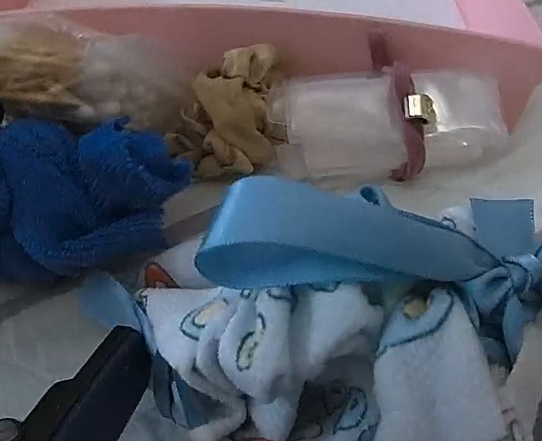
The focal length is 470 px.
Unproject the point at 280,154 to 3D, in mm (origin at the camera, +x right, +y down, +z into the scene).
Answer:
(3, -24, 174)

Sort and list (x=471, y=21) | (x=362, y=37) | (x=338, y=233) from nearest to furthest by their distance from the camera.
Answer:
(x=338, y=233), (x=362, y=37), (x=471, y=21)

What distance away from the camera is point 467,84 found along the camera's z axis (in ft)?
0.568

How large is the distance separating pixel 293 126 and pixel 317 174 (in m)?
0.020

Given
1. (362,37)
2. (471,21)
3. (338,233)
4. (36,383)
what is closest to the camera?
(338,233)

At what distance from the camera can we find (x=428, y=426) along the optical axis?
2.81 inches

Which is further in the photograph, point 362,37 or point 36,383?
point 362,37

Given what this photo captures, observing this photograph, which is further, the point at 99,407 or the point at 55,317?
the point at 55,317

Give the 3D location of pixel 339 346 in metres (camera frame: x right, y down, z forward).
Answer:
(0.012, 0.023, 0.083)

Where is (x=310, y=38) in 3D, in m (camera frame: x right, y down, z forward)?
(0.014, -0.069, 0.169)

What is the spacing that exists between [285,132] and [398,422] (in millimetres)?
121

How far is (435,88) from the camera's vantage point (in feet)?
0.566

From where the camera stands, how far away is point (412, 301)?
0.085 meters

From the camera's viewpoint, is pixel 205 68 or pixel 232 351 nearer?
pixel 232 351

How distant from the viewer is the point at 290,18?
16.3cm

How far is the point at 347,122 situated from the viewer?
17.0cm

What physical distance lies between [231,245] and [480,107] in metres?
0.135

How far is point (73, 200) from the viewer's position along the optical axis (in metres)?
0.137

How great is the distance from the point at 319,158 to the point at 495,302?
0.324ft

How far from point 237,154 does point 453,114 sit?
8.4 cm

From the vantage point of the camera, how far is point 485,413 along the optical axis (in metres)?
0.069

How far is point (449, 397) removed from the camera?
7.3cm
